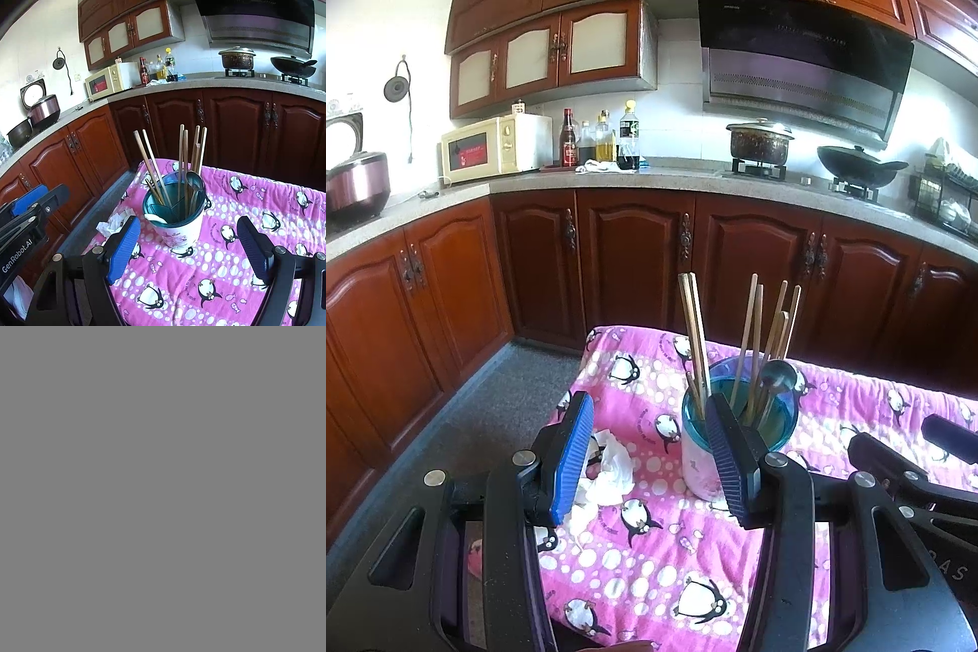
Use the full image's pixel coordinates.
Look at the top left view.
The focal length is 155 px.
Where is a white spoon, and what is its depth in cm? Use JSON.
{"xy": [156, 217], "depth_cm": 25.6}
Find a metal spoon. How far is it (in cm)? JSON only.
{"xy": [194, 181], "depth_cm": 28.2}
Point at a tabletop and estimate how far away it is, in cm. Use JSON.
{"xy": [297, 213], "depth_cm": 31.8}
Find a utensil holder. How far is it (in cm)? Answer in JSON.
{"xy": [177, 225], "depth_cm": 24.8}
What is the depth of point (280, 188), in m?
0.353
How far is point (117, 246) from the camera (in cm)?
8.2
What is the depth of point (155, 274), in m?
0.278
